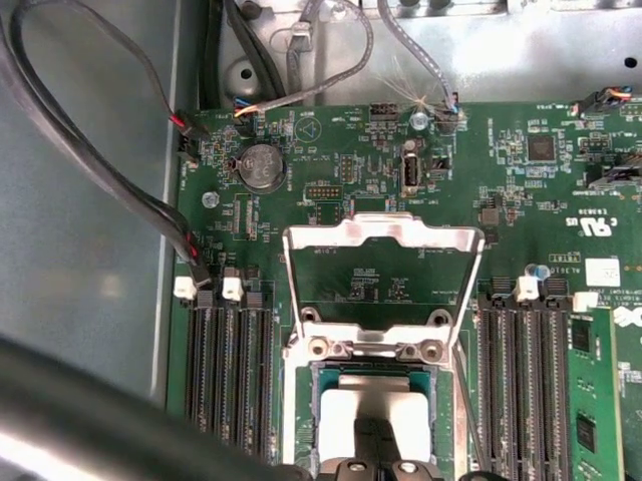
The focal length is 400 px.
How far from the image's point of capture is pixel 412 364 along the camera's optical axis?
16.1cm

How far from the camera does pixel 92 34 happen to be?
0.418 feet

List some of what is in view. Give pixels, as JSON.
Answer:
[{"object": "cpu cover", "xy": [378, 231]}]

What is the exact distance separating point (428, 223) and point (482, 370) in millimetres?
64

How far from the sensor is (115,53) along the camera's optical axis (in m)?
0.140

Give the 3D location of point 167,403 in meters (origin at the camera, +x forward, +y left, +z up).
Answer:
(0.174, 0.068, -0.070)

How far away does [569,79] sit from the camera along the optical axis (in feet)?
0.614

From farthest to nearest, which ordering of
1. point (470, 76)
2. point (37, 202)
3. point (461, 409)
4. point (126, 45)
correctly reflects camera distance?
point (470, 76) > point (461, 409) > point (126, 45) > point (37, 202)

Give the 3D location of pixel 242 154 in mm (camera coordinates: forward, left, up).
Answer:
(176, 35, 40)

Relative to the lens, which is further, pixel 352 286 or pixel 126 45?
pixel 352 286

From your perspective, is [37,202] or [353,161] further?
[353,161]

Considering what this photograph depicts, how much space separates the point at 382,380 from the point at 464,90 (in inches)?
5.55

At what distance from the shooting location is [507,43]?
0.629ft

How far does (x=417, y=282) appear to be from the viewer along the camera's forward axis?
0.170 metres

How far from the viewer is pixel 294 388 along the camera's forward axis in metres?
0.168

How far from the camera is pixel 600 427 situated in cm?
13.5

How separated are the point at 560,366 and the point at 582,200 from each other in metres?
0.070

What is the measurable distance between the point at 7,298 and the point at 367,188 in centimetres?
13.2
